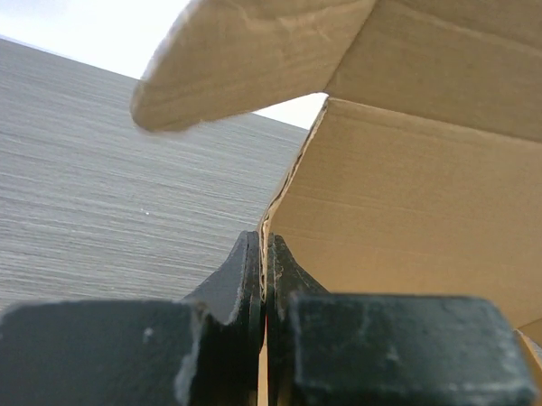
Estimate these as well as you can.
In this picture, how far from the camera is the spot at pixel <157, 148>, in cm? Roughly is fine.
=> The spot at pixel <157, 148> sits about 40 cm away.
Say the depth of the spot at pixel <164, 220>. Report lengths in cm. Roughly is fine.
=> Roughly 34 cm.
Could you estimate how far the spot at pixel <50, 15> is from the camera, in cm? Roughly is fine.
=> It's about 46 cm away.
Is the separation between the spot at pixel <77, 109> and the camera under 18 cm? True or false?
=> False
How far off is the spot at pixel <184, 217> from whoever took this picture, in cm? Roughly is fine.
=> Close to 35 cm.
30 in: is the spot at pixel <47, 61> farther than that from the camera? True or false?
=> False
